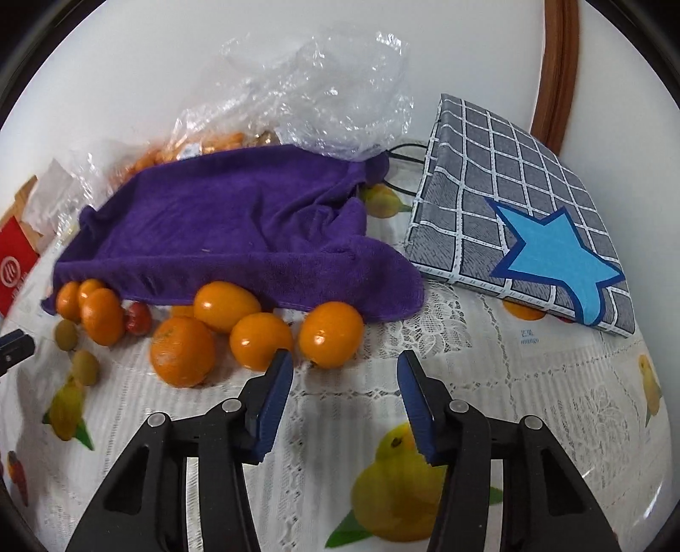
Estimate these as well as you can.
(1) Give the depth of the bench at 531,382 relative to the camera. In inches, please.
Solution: 5.0 in
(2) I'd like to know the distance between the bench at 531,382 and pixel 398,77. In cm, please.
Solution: 30.3 cm
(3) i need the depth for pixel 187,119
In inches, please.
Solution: 12.9 in
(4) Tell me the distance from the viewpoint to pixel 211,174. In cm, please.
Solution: 28.6 cm
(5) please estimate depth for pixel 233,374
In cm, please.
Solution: 13.5 cm
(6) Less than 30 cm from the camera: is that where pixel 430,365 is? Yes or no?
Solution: Yes
